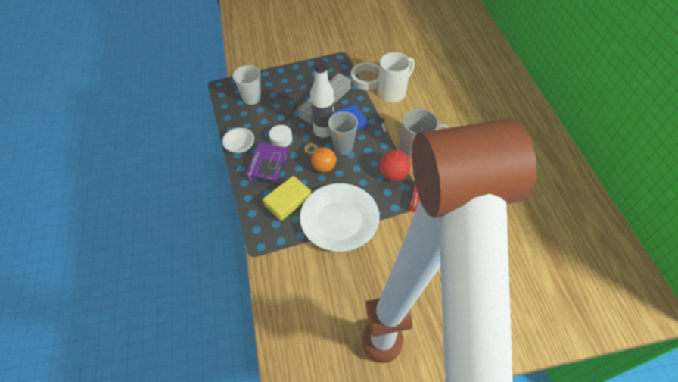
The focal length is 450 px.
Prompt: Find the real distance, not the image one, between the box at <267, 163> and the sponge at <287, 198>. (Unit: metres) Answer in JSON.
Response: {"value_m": 0.132}

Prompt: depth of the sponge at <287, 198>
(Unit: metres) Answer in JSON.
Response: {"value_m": 1.102}

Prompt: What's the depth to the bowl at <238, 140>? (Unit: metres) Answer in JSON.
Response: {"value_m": 1.246}

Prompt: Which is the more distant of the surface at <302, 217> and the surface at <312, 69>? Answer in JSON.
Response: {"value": "surface at <312, 69>"}

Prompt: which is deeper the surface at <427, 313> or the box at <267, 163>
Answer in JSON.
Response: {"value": "box at <267, 163>"}

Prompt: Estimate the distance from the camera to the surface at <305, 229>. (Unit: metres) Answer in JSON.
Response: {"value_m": 1.066}

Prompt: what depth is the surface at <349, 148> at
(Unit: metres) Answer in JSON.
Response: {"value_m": 1.204}

